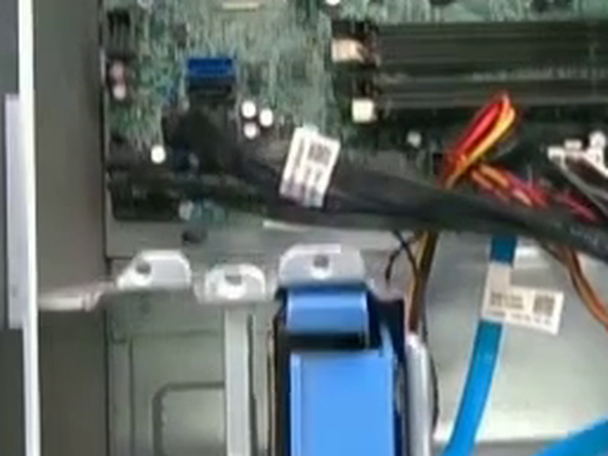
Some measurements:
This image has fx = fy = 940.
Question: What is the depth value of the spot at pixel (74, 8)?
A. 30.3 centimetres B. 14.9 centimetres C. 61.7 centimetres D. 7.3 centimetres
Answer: A. 30.3 centimetres

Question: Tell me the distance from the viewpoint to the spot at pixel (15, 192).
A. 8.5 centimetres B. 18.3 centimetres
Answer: B. 18.3 centimetres

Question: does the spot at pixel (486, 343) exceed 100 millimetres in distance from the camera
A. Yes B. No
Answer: A. Yes

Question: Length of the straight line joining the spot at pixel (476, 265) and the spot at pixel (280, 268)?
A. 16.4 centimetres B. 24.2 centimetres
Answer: A. 16.4 centimetres

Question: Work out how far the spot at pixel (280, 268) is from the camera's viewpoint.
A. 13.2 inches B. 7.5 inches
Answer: B. 7.5 inches

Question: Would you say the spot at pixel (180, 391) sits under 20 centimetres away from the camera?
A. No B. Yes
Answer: A. No

